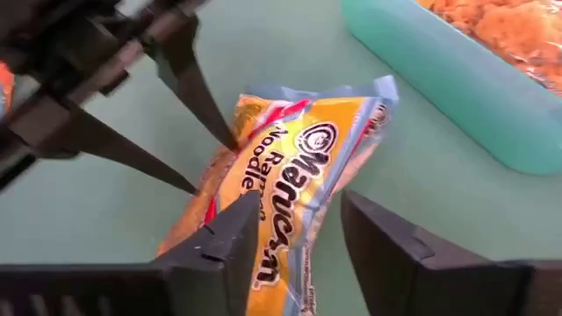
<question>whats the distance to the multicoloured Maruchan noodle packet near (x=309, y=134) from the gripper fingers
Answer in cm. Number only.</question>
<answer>4.5</answer>
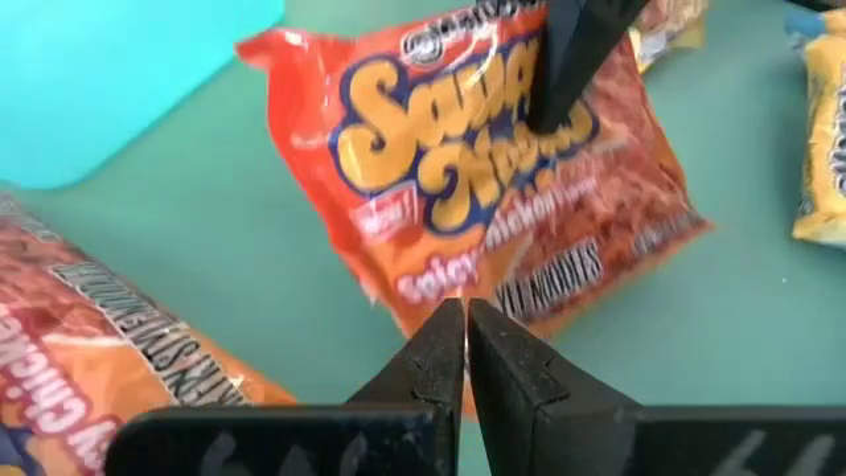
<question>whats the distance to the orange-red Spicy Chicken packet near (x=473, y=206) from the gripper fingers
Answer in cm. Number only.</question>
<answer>3.0</answer>
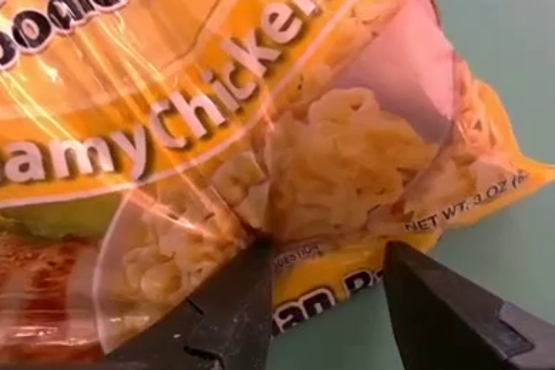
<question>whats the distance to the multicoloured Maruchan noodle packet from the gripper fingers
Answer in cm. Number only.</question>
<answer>5.8</answer>
